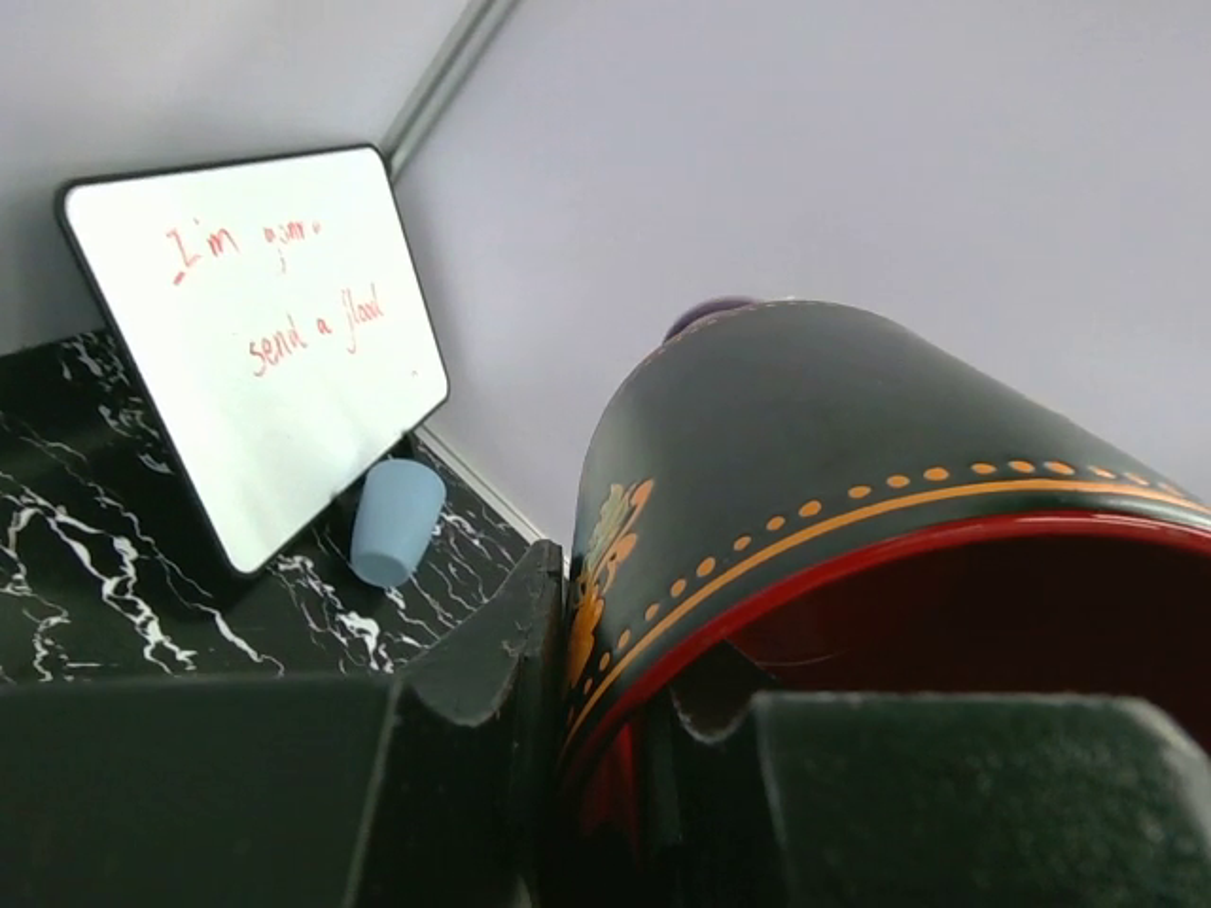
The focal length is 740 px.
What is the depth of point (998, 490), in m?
0.08
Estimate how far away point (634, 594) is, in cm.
9.2
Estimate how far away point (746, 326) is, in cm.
13.7
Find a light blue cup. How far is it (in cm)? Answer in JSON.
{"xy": [402, 492], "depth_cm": 68.5}
